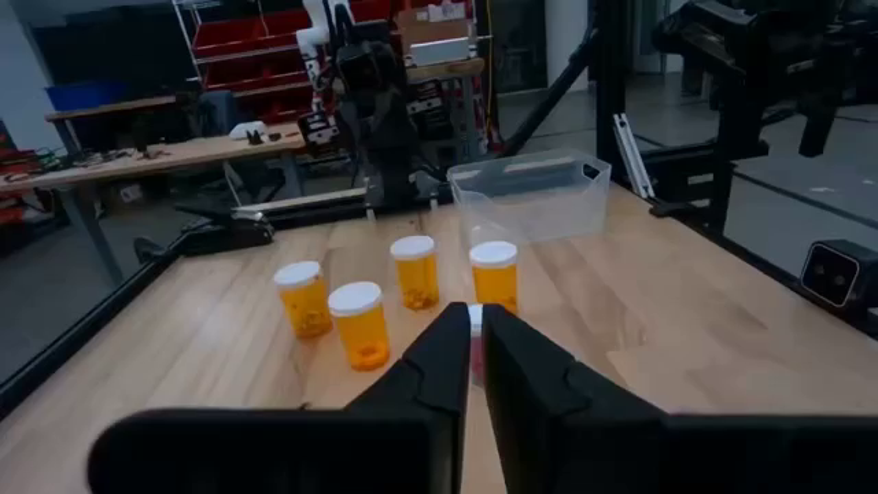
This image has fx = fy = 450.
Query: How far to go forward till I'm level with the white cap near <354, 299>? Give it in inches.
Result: 9.6 inches.
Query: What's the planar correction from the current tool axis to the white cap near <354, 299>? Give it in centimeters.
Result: 8.6 centimeters to the left, then 11.2 centimeters down.
